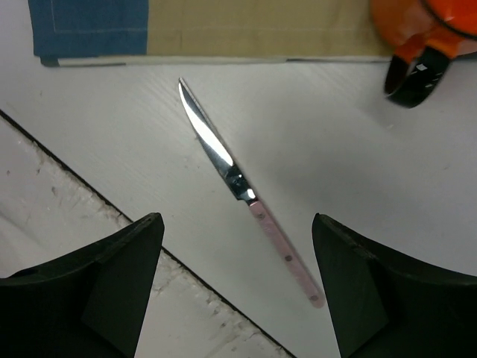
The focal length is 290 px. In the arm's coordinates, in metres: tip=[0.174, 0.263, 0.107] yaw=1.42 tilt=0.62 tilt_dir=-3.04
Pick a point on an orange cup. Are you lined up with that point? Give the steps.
Orange cup: at (417, 22)
Where the gripper would land if lowered straight down: (259, 171)
Gap right in the image ~ 0.086 m
Gap up in the image ~ 0.095 m
Image right, in the arm's axes = (cos(yaw), sin(yaw)) = (cos(1.42), sin(1.42)) = (0.150, 0.989)
Image up, in the arm's axes = (-sin(yaw), cos(yaw)) = (-0.989, 0.150)
Move = gap right * image right + gap up * image up = 0.086 * (0.150, 0.989) + 0.095 * (-0.989, 0.150) = (-0.081, 0.099) m
Target = tip + move = (0.174, 0.263) + (-0.081, 0.099) = (0.093, 0.362) m
Distance to move = sqrt((-0.081)**2 + 0.099**2) = 0.128 m
Lined up (within 0.02 m)? 0.128 >= 0.02, so no
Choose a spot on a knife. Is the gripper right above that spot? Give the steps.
Knife: at (238, 183)
Where the gripper would land if lowered straight down: (259, 171)
Gap right in the image ~ -0.017 m
Gap up in the image ~ -0.012 m
Image right, in the arm's axes = (cos(yaw), sin(yaw)) = (cos(1.42), sin(1.42)) = (0.150, 0.989)
Image up, in the arm's axes = (-sin(yaw), cos(yaw)) = (-0.989, 0.150)
Move = gap right * image right + gap up * image up = -0.017 * (0.150, 0.989) + (-0.012) * (-0.989, 0.150) = (0.009, -0.019) m
Target = tip + move = (0.174, 0.263) + (0.009, -0.019) = (0.183, 0.244) m
Distance to move = sqrt(0.009**2 + (-0.019)**2) = 0.021 m
Lined up (within 0.02 m)? 0.021 >= 0.02, so no
